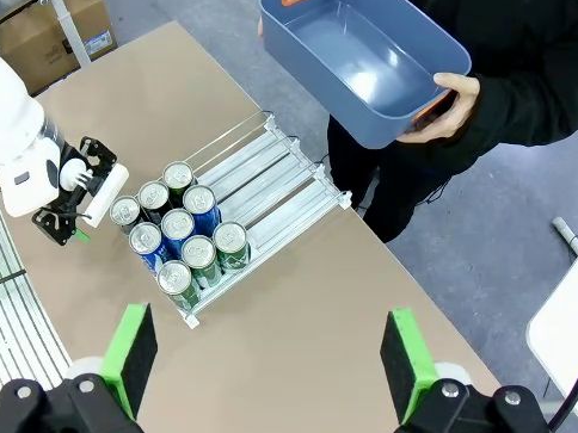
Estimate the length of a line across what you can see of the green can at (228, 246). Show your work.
Physical size ≈ 4.8 cm
Edge pixels: (217, 249), (248, 242)
Size in pixels = √((248 - 217)² + (249 - 242)²) = 32 px
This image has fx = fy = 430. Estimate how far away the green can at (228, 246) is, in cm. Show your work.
Depth = focal length · physical size / size in pixels = 430 · 4.8 / 32 = 64.5 cm
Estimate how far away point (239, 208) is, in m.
0.811
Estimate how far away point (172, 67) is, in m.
0.967
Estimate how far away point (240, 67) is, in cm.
209.9
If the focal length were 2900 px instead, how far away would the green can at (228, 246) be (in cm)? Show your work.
Depth = focal length · physical size / size in pixels = 2900 · 4.8 / 32 = 435.0 cm
